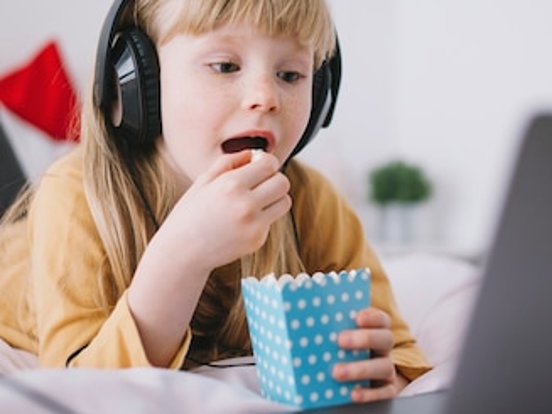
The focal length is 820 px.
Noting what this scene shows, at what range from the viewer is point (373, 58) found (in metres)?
2.95

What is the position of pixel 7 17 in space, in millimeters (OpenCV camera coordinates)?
(-732, -517, 2300)

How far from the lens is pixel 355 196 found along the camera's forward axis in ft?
9.24

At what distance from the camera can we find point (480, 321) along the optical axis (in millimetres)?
386

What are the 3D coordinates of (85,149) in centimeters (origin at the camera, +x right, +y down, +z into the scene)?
(-24, -7, 104)

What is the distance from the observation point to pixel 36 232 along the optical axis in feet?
3.31

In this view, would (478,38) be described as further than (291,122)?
Yes

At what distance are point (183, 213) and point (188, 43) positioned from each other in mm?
261

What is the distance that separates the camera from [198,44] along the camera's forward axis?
0.94 m

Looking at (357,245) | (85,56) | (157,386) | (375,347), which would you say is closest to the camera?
(157,386)

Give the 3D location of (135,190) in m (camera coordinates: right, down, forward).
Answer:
(-0.17, -0.02, 1.03)

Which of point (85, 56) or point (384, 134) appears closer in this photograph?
point (85, 56)

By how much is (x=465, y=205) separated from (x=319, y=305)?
2.05m

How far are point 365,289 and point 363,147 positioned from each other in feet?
7.25

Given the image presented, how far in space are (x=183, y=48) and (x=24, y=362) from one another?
42 centimetres

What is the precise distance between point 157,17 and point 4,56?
1437mm

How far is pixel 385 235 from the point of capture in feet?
8.93

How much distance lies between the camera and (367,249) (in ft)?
3.86

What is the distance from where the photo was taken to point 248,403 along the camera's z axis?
2.17ft

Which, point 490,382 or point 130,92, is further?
point 130,92

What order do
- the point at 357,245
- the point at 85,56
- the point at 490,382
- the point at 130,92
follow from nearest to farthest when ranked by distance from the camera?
the point at 490,382 → the point at 130,92 → the point at 357,245 → the point at 85,56

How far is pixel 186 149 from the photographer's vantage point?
3.18ft

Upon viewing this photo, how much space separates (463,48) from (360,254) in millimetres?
1722
